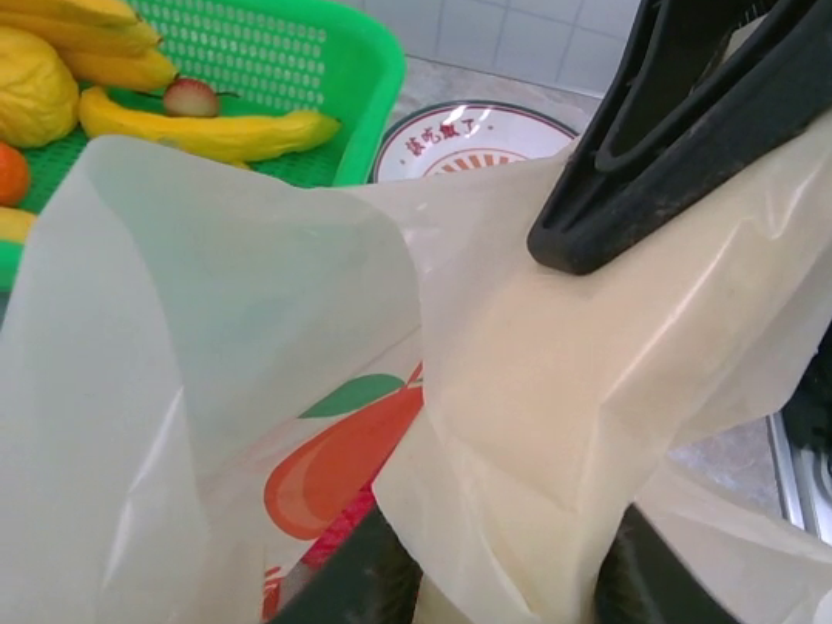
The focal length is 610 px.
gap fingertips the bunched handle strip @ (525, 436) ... 1.9 centimeters
